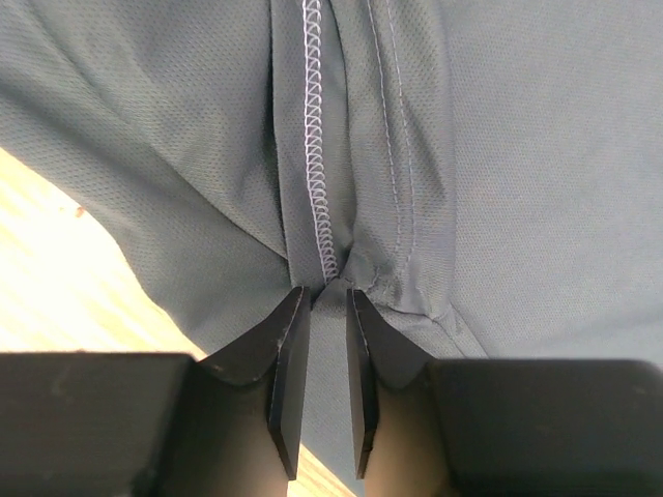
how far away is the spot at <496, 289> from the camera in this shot 7 inches
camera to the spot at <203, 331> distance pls 6 inches
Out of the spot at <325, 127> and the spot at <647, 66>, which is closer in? The spot at <325, 127>
